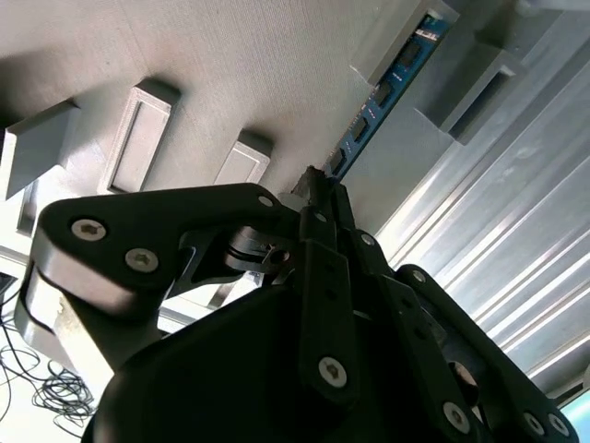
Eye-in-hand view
(1) Are the camera and the grey fixture plate located at (259, 65) separated by more than 28 cm? Write 1 for yes and 0 for no.
Solution: 0
(2) Need depth of the point at (338, 299) from the camera.
Solution: 8.6 cm.
(3) Give the depth of the point at (504, 95) relative to the camera.
Solution: 13.9 cm.
